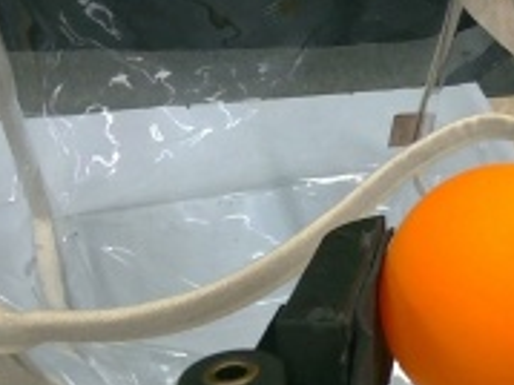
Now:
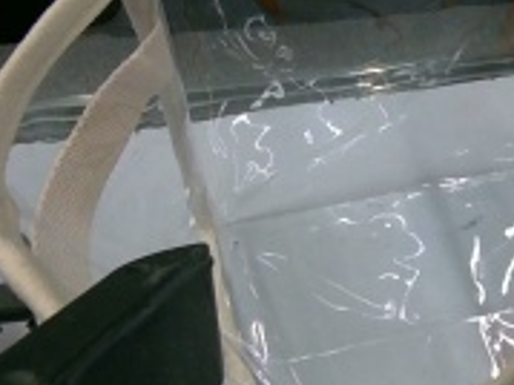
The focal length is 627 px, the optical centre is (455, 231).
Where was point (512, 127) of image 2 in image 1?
[363, 135]
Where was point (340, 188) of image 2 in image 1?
[189, 185]
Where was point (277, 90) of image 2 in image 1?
[122, 78]
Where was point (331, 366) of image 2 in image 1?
[169, 351]
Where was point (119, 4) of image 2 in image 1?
out of view
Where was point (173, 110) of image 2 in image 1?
out of view
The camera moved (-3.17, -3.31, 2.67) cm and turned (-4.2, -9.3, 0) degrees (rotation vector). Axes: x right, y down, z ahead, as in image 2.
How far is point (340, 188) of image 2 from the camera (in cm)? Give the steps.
Same point in image 1: (189, 185)
Lens distortion: small
With the camera's turn undone = (189, 185) rotated by (4.2, 9.3, 0) degrees = (301, 142)
Disparity in y = 142 − 188 = -46 px
Pixels from centre = 142 − 231 = -89 px
Depth = (focal length × move down − pixels from centre × move ahead) ÷ disparity = (627 × (-3.31) − (-89) × 2.67) ÷ (-46) = (-2075.37 − (-237.63)) ÷ (-46) = -1837.74 ÷ (-46) = 40.0 cm
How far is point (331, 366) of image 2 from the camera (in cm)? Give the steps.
Same point in image 1: (169, 351)
Lens distortion: small
With the camera's turn undone = (169, 351) rotated by (4.2, 9.3, 0) degrees = (287, 298)
Disparity in y = 298 − 366 = -68 px
Pixels from centre = 298 − 231 = 67 px
Depth = (focal length × move down − pixels from centre × move ahead) ÷ disparity = (627 × (-3.31) − 67 × 2.67) ÷ (-68) = (-2075.37 − 178.89) ÷ (-68) = -2254.26 ÷ (-68) = 33.2 cm
